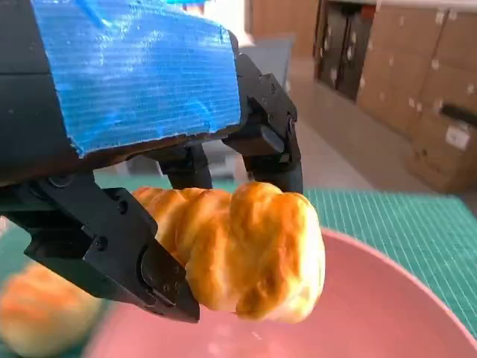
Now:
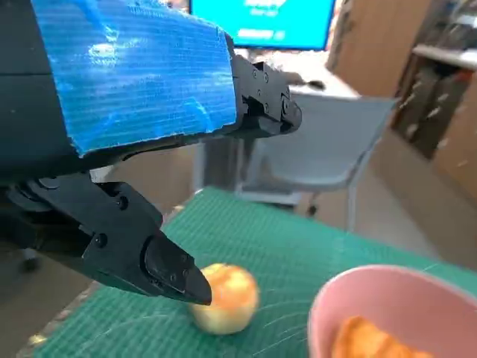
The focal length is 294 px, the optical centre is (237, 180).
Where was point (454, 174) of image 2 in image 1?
[377, 109]
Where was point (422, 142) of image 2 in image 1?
[345, 85]
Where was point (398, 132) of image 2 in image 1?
[323, 82]
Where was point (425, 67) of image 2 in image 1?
[331, 11]
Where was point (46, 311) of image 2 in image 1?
out of view
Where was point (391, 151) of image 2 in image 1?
[319, 100]
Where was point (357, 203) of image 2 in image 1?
hidden
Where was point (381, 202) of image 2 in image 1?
[316, 151]
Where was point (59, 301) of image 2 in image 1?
out of view
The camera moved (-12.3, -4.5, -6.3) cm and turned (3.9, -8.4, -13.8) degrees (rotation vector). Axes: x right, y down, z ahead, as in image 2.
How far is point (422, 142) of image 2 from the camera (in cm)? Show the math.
In image 1: (345, 85)
Lens distortion: small
Without the rotation = (345, 85) rotated by (-3.9, 8.4, 13.8) degrees = (413, 136)
Shift in x = 413 - 422 = -9 px, too small to triangulate
Estimated depth ≈ 245.7 cm
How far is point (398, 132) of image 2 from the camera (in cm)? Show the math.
In image 1: (323, 82)
Lens distortion: small
Without the rotation = (323, 82) rotated by (-3.9, 8.4, 13.8) degrees = (390, 128)
Shift in x = 390 - 398 = -8 px, too small to triangulate
Estimated depth ≈ 289.0 cm
